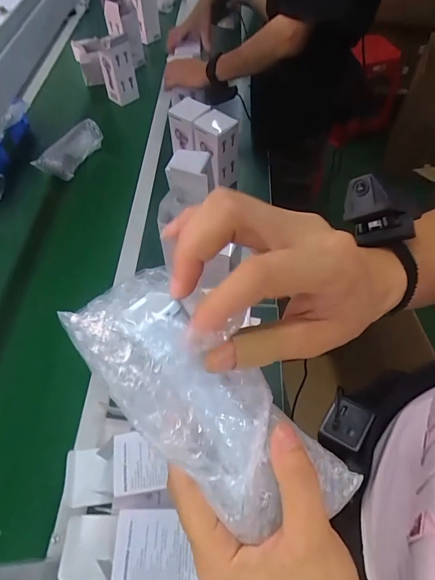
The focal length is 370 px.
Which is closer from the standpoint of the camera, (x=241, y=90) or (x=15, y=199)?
(x=15, y=199)

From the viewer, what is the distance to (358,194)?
0.250 m

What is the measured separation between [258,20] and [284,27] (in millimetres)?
565

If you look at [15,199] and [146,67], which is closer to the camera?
[15,199]

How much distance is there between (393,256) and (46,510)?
880mm

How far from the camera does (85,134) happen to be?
3.151 ft

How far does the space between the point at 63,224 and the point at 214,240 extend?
1.019 m

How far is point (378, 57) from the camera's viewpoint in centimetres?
163.1

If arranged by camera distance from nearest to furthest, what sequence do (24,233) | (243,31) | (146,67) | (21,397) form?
(21,397) < (24,233) < (243,31) < (146,67)

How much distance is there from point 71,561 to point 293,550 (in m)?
0.402

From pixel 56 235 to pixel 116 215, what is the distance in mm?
183

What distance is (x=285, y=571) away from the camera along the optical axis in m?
0.184

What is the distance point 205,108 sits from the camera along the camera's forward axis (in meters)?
0.805

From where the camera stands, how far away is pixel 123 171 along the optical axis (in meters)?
1.093

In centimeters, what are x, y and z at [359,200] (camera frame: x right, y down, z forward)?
(9.5, -6.0, 24.9)

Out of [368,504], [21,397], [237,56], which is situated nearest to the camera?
[368,504]

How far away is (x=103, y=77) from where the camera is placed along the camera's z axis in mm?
1068

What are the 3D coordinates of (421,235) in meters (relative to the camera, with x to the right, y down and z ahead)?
(0.183, -0.049, 0.333)

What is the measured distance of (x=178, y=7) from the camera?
138.0 centimetres

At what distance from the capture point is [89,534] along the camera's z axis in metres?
0.466

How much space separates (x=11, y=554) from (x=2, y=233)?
2.321 feet

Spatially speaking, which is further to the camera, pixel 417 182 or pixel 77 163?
pixel 417 182

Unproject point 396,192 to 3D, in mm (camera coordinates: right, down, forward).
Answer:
(725, -397, 1508)
